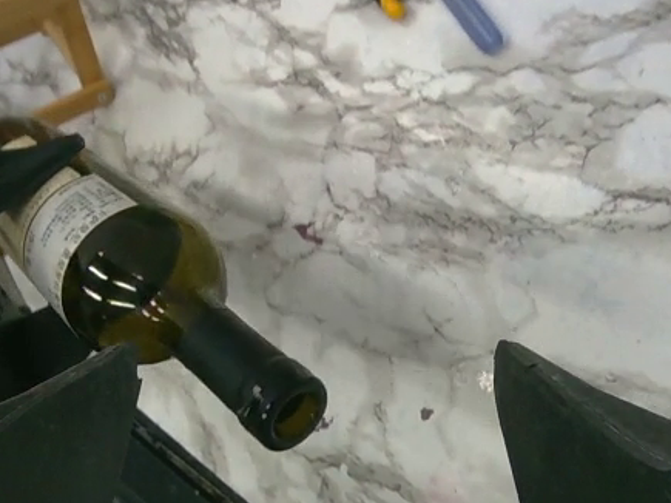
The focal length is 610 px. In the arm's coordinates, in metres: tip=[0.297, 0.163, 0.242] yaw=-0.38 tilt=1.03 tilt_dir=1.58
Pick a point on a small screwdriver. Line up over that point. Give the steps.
Small screwdriver: at (457, 2)
Where the gripper would land: (546, 323)
Offset right in the picture: about -0.040 m
Offset up in the picture: about 0.190 m
Picture right, in the arm's axes = (cos(yaw), sin(yaw)) = (cos(-0.38), sin(-0.38)) = (0.929, -0.371)
Picture up, in the arm's axes = (-sin(yaw), cos(yaw)) = (0.371, 0.929)
Move = offset right * picture right + offset up * picture up = -0.040 * (0.929, -0.371) + 0.190 * (0.371, 0.929) = (0.033, 0.191) m
Goal = tip + move = (0.297, 0.163) + (0.033, 0.191) = (0.330, 0.354) m
Distance to move = sqrt(0.033^2 + 0.191^2) = 0.194 m
Lined up already (within 0.02 m)? 0.194 >= 0.02, so no
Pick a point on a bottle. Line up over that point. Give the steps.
Bottle: at (133, 272)
Where the gripper would land: (546, 323)
Offset right in the picture: about -0.115 m
Offset up in the picture: about 0.027 m
Picture right, in the arm's axes = (cos(yaw), sin(yaw)) = (cos(-0.38), sin(-0.38)) = (0.929, -0.371)
Picture up, in the arm's axes = (-sin(yaw), cos(yaw)) = (0.371, 0.929)
Move = offset right * picture right + offset up * picture up = -0.115 * (0.929, -0.371) + 0.027 * (0.371, 0.929) = (-0.097, 0.068) m
Goal = tip + move = (0.297, 0.163) + (-0.097, 0.068) = (0.200, 0.231) m
Distance to move = sqrt((-0.097)^2 + 0.068^2) = 0.118 m
Lined up already (within 0.02 m)? 0.118 >= 0.02, so no
